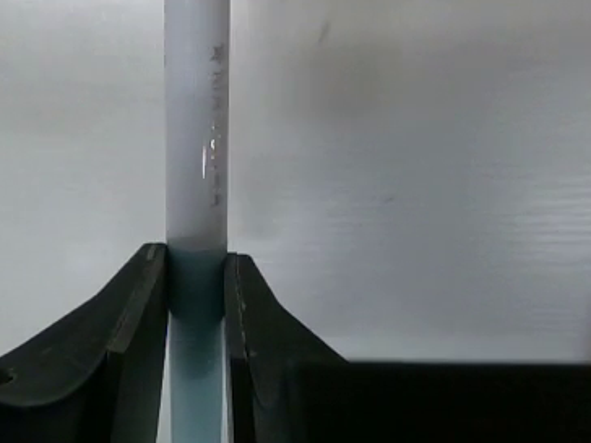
> How far is the spot at pixel (552,326) from me, looking through this camera?
23.0 cm
> what is distance of the spot at pixel (241,117) to the camera
20.6 cm
> the depth at the spot at pixel (479,221)?
21.6 cm
